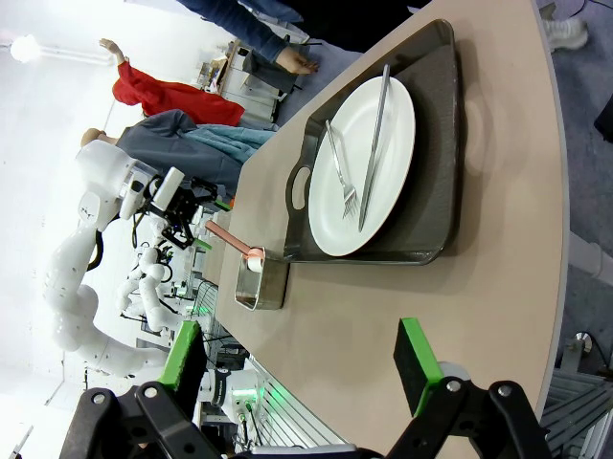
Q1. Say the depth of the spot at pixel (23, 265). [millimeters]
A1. 3604 millimeters

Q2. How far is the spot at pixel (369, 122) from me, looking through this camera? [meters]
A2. 0.471 meters

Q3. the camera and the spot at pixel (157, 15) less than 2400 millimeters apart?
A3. No

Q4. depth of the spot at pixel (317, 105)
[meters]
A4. 0.718 meters

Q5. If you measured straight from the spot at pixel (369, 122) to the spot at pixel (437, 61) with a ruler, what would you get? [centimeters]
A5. 13.7 centimeters

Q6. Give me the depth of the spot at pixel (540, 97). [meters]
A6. 0.236 meters

